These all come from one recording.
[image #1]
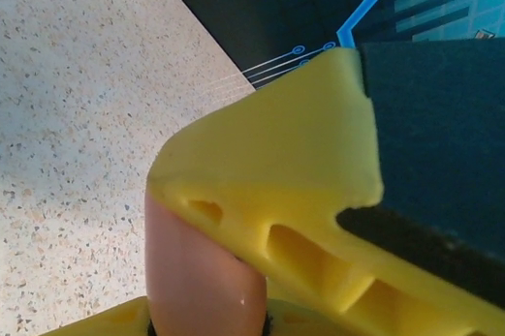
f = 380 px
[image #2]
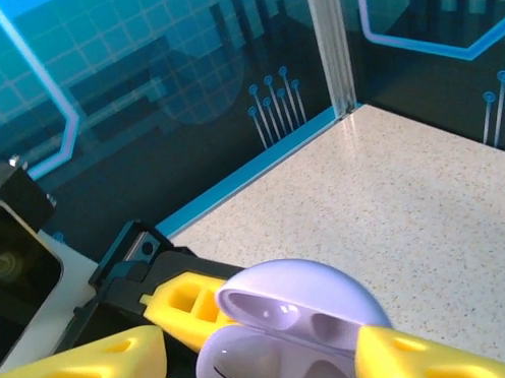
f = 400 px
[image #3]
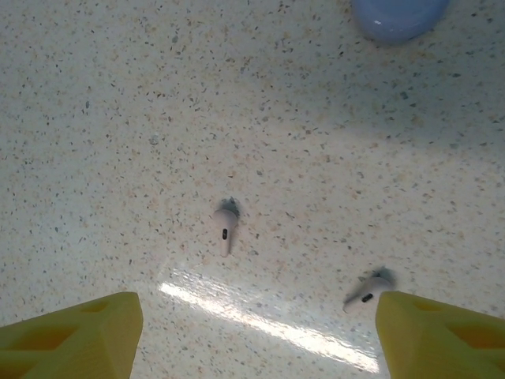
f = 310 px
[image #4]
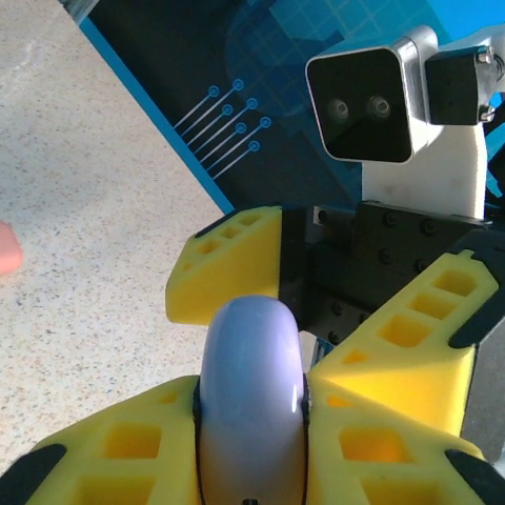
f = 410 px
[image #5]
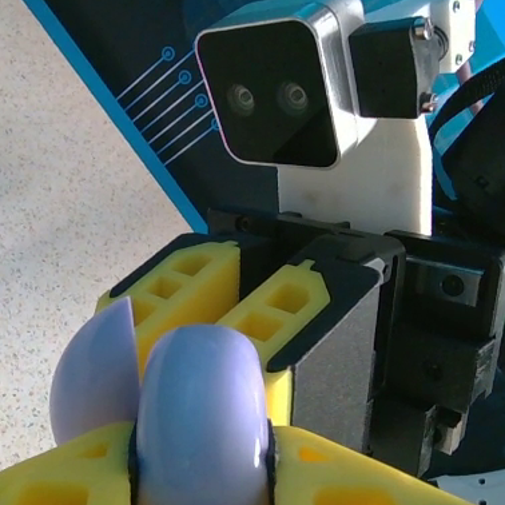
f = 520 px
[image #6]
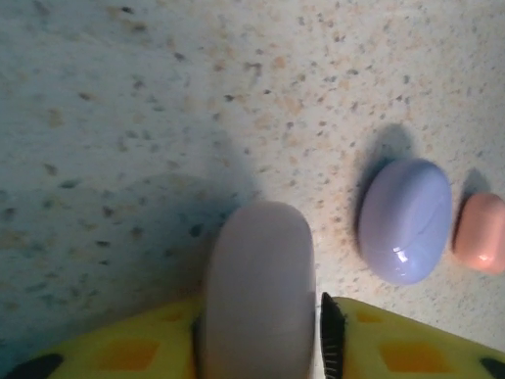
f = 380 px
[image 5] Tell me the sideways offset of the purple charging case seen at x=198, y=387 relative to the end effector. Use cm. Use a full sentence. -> The left/right gap between the gripper fingers and the purple charging case seen at x=198, y=387 measures 0.1 centimetres left.
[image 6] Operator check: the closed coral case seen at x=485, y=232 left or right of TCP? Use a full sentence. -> To reach the closed coral case seen at x=485, y=232, the hand has to go right.
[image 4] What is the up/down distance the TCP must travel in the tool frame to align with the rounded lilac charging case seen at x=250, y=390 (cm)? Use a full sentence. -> Looking through the wrist camera, the vertical separation between the gripper's forward line and the rounded lilac charging case seen at x=250, y=390 is 2.0 centimetres up.
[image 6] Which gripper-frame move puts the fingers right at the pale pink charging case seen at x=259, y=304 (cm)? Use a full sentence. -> The end effector reaches the pale pink charging case seen at x=259, y=304 with its fingertips after moving 0.2 centimetres left, 2.0 centimetres up and 1.6 centimetres back.
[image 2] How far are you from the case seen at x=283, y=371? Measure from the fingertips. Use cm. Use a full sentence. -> Measured at the fingertips, my distance to the case seen at x=283, y=371 is 1.7 centimetres.
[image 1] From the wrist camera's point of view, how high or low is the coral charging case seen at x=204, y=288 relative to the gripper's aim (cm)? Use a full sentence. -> In gripper coordinates, the vertical delta from the gripper's pointing axis to the coral charging case seen at x=204, y=288 is 2.9 centimetres up.
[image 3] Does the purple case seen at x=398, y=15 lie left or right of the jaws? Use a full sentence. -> To reach the purple case seen at x=398, y=15, the hand has to go right.
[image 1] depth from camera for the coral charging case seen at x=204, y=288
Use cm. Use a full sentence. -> The distance between the camera and the coral charging case seen at x=204, y=288 comes out to 6.2 centimetres.
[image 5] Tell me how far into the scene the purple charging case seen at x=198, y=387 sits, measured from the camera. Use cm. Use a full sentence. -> The depth of the purple charging case seen at x=198, y=387 is 7.4 centimetres.
